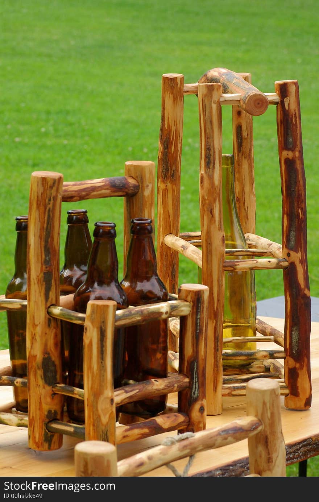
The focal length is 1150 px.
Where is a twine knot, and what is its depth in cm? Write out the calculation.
Pixel: (191, 457)
Endpoints: (178, 435), (181, 476)
Span in the image = √((181 - 178)² + (476 - 435)²) = 41 px
Real span ≈ 3.8 cm
Distance = focal length × real span / span in the image = 1150 × 3.8 / 41 = 106.6 cm
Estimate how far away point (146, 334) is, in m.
1.281
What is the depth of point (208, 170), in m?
1.398
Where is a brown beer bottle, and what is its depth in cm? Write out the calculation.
Pixel: (96, 290)
Endpoints: (81, 422), (108, 221)
Span in the image = √((108 - 81)² + (422 - 221)²) = 203 px
Real span ≈ 21.9 cm
Distance = focal length × real span / span in the image = 1150 × 21.9 / 203 = 124.1 cm
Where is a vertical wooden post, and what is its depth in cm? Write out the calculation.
Pixel: (213, 234)
Endpoints: (210, 86), (215, 412)
Span in the image = √((215 - 210)² + (412 - 86)²) = 326 px
Real span ≈ 39.9 cm
Distance = focal length × real span / span in the image = 1150 × 39.9 / 326 = 140.8 cm
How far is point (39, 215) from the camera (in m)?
1.249
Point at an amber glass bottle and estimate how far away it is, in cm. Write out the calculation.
Pixel: (236, 279)
Endpoints: (227, 154), (242, 365)
Span in the image = √((242 - 227)² + (365 - 154)²) = 212 px
Real span ≈ 28.8 cm
Distance = focal length × real span / span in the image = 1150 × 28.8 / 212 = 156.2 cm
